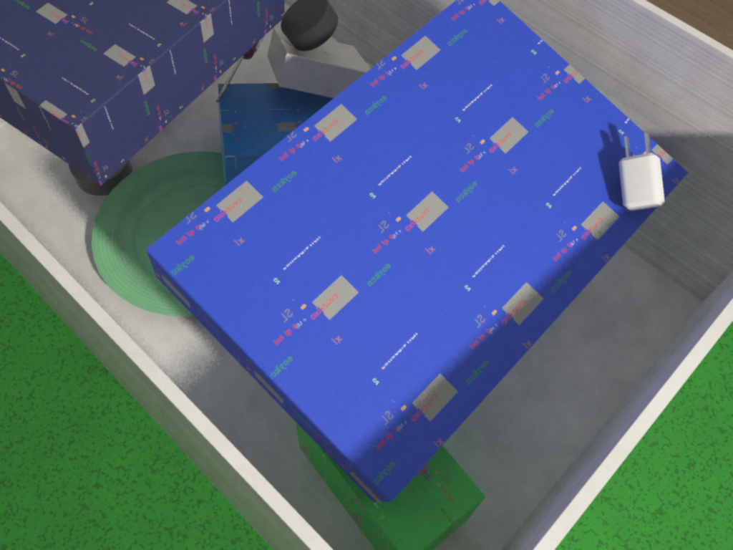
### Depth estimate for the surface at (x=434, y=170), please. In millimetres, please. A rough figure will do.
463 millimeters

### Judging by depth only, is the surface at (x=213, y=363) nearer to the viewer than the charger at pixel (x=641, y=179)? True or false?
false

### Can you tell how far the cap at pixel (x=309, y=23) is from the camera? In millimetres, please. A rough figure will do.
573 millimeters

### Checking: how far is the surface at (x=727, y=1) from the cap at pixel (x=309, y=23)? In millimetres, please. A rough figure will do.
1907 millimeters

### Depth-wise, which is further back, the surface at (x=325, y=324) or the box at pixel (x=315, y=66)?
the box at pixel (x=315, y=66)

### How far are the charger at pixel (x=641, y=179) and the surface at (x=434, y=170) from each other? In millimetres, please. A rough figure will do.
133 millimeters

### Depth estimate for the surface at (x=180, y=341), please. In millimetres, please. A rough figure will do.
580 millimeters

### Which of these is closer to the viewer: the surface at (x=727, y=1) or the surface at (x=301, y=122)?
the surface at (x=301, y=122)

